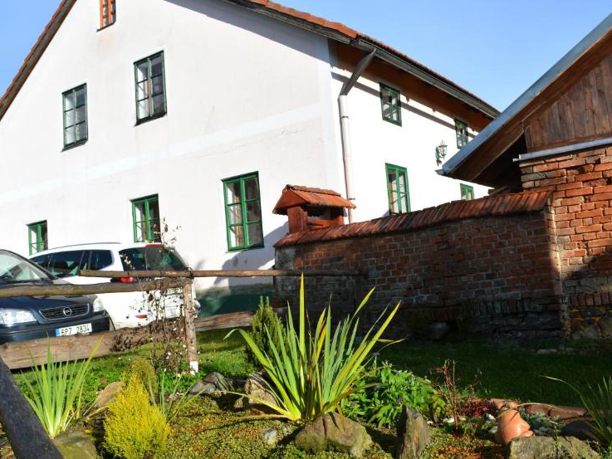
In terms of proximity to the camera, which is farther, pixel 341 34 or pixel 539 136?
pixel 341 34

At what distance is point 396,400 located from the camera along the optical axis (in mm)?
4491

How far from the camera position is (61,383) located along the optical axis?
14.6 ft

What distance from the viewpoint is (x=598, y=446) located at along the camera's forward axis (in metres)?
3.64

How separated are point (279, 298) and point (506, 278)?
371cm

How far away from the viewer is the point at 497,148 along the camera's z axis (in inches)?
334

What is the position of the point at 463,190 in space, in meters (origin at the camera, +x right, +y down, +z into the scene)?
(4.74, -1.17, 18.79)

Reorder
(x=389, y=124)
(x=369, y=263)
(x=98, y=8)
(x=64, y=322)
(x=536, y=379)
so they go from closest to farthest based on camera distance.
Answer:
(x=536, y=379) → (x=64, y=322) → (x=369, y=263) → (x=389, y=124) → (x=98, y=8)

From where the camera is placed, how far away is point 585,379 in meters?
5.73

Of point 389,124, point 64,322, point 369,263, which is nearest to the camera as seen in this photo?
point 64,322

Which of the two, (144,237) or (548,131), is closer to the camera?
(548,131)

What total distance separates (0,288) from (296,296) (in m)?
5.70

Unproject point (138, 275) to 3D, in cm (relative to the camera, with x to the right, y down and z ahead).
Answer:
(-152, 41, 573)

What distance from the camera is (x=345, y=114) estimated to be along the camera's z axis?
513 inches

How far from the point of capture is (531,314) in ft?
25.8

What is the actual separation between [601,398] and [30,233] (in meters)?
18.6

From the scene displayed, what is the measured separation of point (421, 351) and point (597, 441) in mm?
4045

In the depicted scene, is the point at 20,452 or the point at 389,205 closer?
the point at 20,452

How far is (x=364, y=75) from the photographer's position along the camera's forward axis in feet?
45.8

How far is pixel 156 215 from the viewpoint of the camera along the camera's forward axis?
16.1 m

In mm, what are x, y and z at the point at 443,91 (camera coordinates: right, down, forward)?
(3627, -3624, 16466)

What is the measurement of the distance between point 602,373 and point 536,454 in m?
2.92

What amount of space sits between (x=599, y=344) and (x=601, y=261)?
40.2 inches
